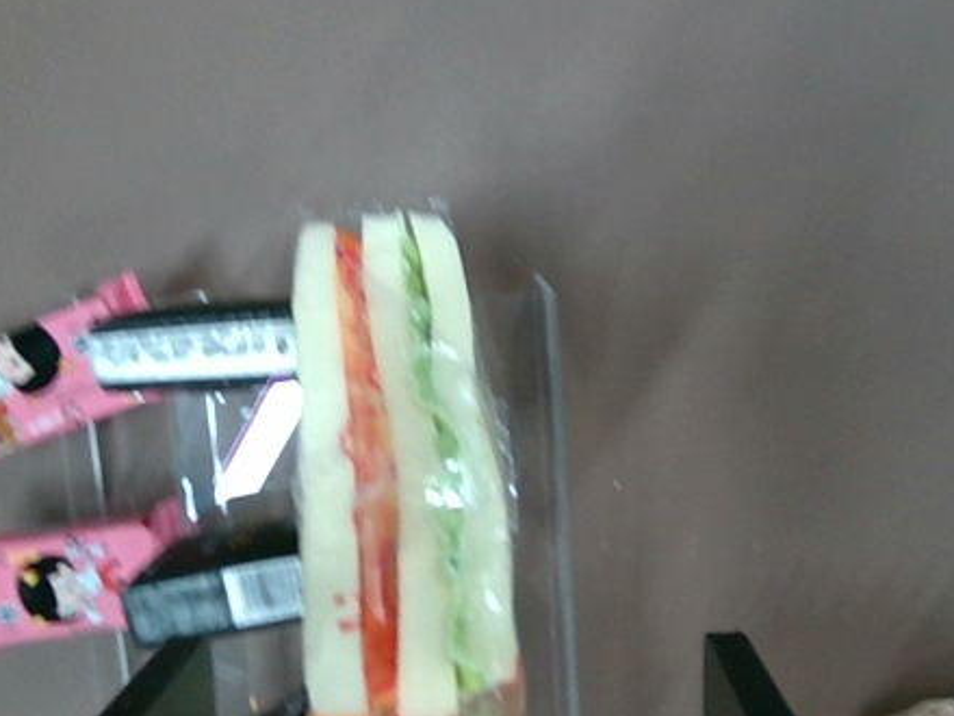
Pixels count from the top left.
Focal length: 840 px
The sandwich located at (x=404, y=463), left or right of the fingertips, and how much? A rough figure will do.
Left 0.02 m
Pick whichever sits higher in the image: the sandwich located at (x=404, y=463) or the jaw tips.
The sandwich located at (x=404, y=463)
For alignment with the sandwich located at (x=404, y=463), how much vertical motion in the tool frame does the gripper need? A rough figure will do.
Up 0.02 m
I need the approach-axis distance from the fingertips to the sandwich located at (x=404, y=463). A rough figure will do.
0.06 m
